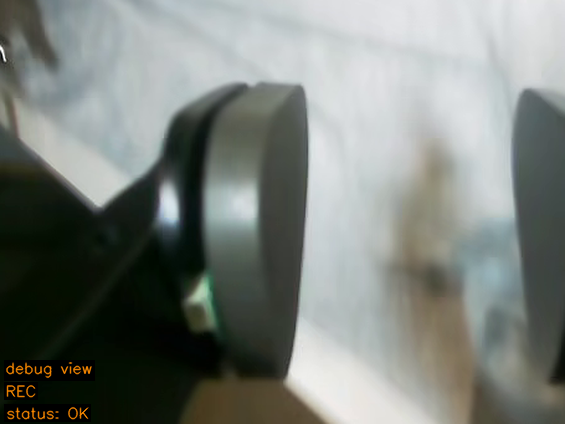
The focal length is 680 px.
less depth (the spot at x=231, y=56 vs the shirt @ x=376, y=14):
The shirt @ x=376, y=14
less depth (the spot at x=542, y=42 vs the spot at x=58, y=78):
The spot at x=542, y=42
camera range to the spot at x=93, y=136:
42.6 cm
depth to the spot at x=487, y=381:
23.3 cm
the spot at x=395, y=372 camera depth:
26.4 cm
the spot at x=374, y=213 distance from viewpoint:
26.8 cm
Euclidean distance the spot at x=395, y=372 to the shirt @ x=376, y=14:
14.0 cm
